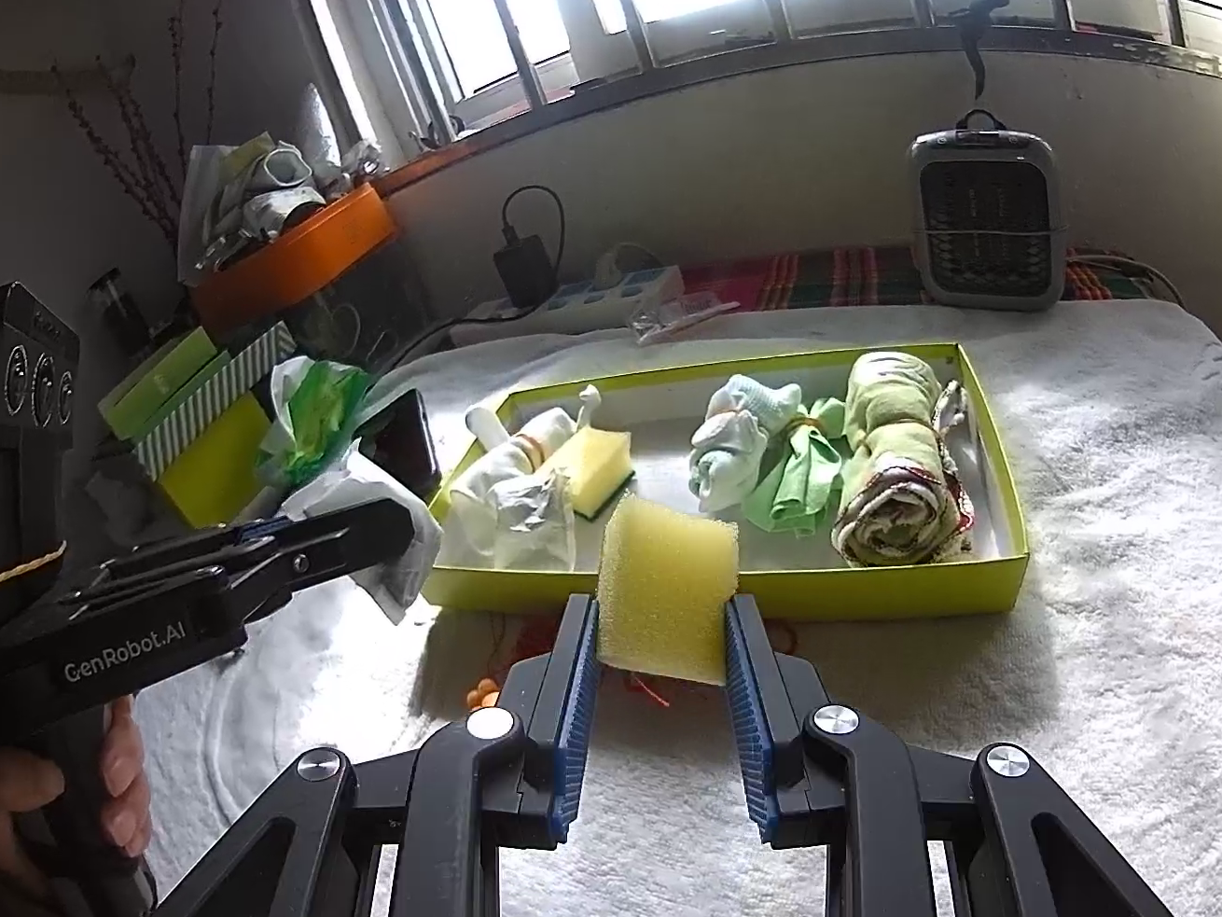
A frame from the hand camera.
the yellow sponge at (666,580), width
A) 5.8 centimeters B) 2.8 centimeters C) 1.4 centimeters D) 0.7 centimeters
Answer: B
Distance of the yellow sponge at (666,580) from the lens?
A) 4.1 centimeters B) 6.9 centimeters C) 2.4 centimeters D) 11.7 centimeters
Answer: D
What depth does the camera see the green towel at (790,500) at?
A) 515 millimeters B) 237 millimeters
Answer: B
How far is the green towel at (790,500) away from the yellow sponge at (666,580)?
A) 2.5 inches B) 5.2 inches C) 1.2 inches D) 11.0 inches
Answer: B
